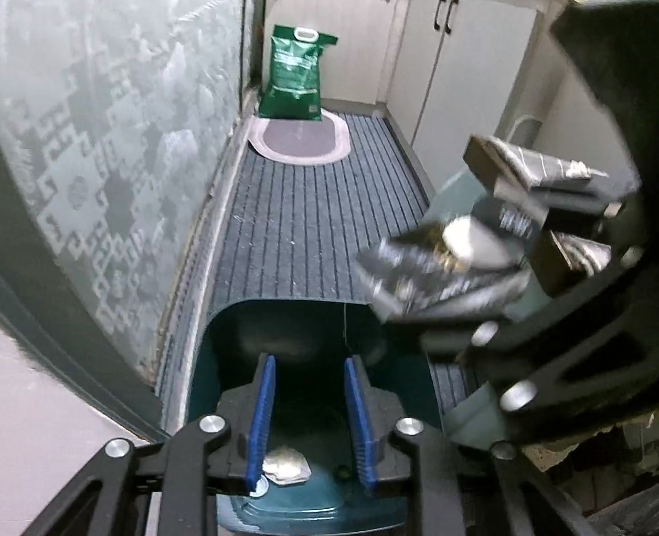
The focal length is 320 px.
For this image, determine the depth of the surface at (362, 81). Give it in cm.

129.5

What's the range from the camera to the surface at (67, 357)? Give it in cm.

16.2

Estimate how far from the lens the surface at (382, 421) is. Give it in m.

0.083

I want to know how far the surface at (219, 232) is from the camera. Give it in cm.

70.3

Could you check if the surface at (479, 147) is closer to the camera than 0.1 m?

No.

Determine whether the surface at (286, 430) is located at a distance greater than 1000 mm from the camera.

No.

